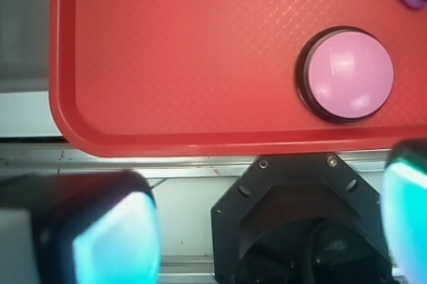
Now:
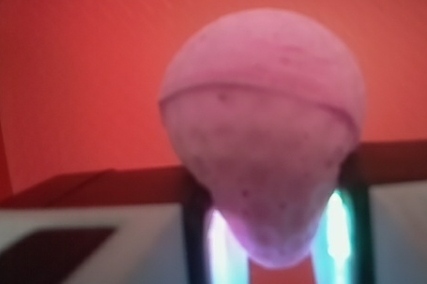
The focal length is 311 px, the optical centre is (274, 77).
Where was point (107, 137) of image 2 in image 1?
out of view
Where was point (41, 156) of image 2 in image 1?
out of view
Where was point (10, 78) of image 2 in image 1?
out of view
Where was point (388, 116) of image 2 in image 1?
out of view
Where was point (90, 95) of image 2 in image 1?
out of view
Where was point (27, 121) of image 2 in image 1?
out of view
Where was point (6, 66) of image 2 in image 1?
out of view
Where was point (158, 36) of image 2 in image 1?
out of view
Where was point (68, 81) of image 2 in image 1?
out of view
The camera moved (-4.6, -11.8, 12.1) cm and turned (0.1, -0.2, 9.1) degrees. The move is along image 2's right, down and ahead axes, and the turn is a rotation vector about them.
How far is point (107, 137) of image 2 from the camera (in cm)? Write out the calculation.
Match in image 1: out of view, so can't triangulate
Depth ≈ 16.8 cm
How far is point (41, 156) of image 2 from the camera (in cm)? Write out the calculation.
Match in image 1: out of view, so can't triangulate
Depth ≈ 16.7 cm
